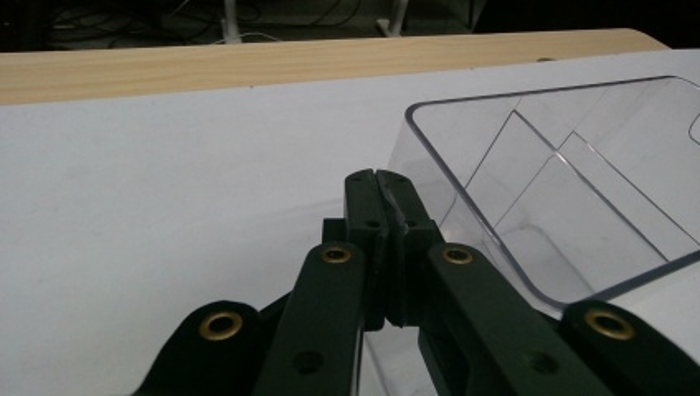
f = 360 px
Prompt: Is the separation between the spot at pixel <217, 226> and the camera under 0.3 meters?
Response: yes

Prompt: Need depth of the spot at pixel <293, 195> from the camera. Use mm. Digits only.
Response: 202

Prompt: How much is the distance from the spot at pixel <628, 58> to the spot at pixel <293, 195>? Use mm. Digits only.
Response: 429

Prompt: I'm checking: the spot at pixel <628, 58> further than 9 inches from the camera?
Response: yes

